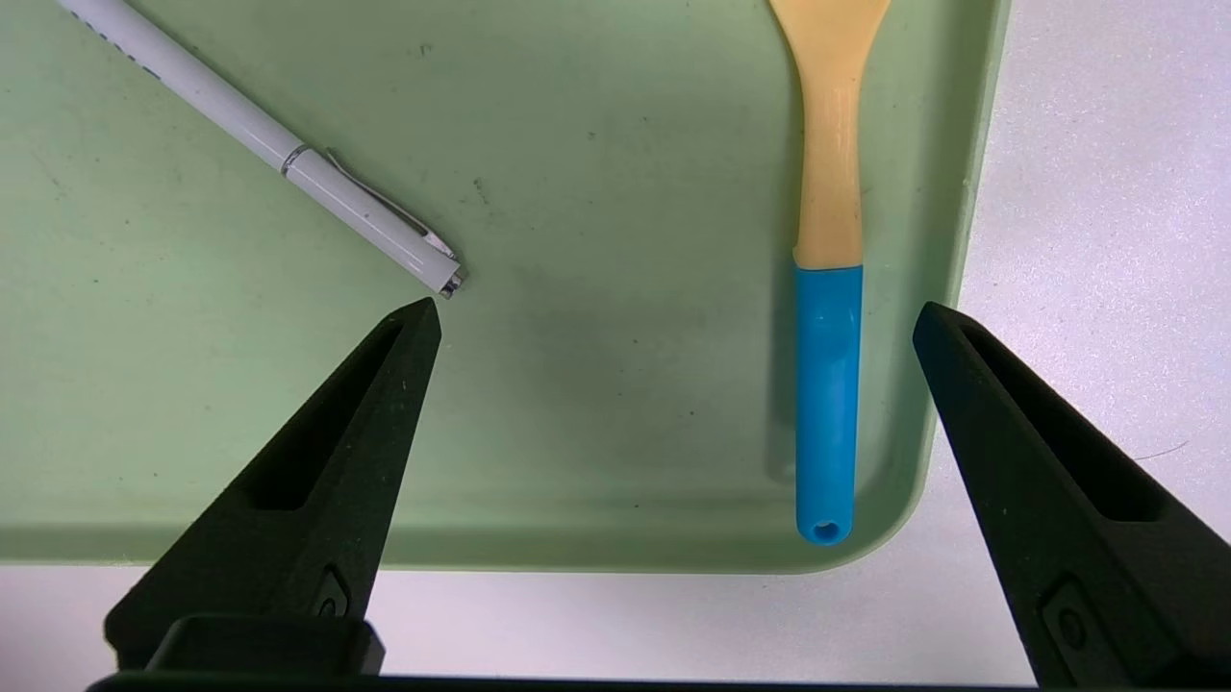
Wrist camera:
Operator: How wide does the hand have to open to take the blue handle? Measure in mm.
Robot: 14
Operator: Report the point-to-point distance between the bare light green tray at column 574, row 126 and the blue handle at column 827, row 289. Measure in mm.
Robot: 68
